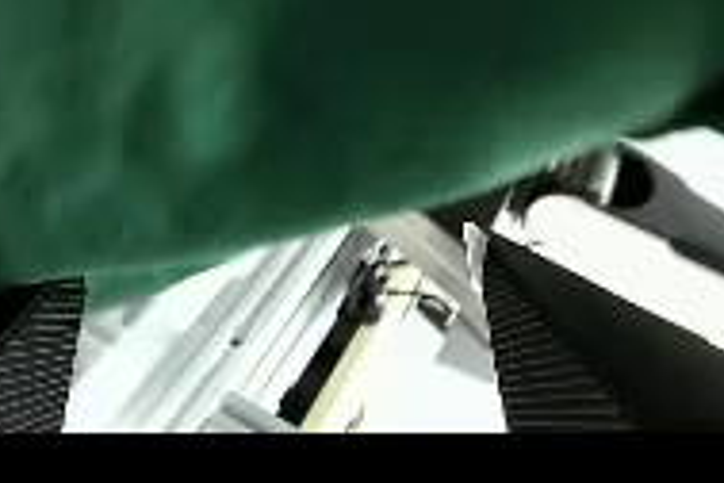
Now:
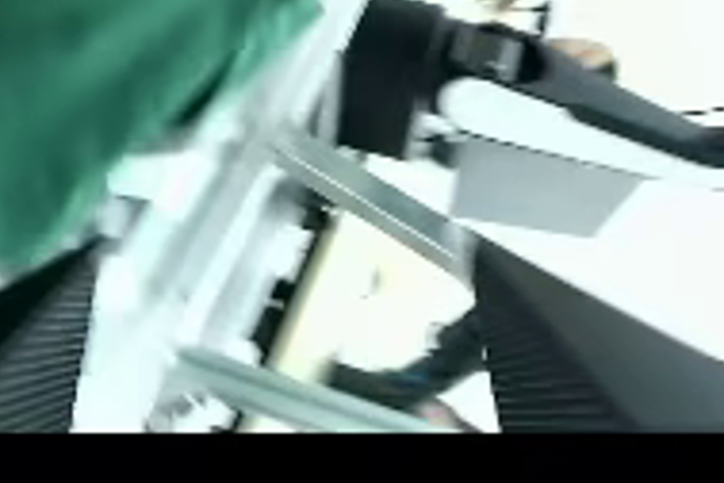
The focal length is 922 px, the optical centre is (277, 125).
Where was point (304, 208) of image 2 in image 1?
[346, 292]
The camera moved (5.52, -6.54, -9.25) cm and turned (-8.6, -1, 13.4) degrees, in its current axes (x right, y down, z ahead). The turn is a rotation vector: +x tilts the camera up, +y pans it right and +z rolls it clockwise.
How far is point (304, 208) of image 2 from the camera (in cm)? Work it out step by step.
Match in image 1: (346, 292)
Lens distortion: small
Corrected for the turn = (346, 292) rotated by (8.6, 1, -13.4) degrees = (381, 131)
Disparity in x = 381 − 304 = 77 px
Pixels from centre = 381 − 277 = 104 px
Depth = (focal length × move right − pixels from centre × move ahead) / disparity = (922 × 5.52 − 104 × (-9.25)) / 77 = (5089.44 − (-962)) / 77 = 6051.44 / 77 = 78.6 cm
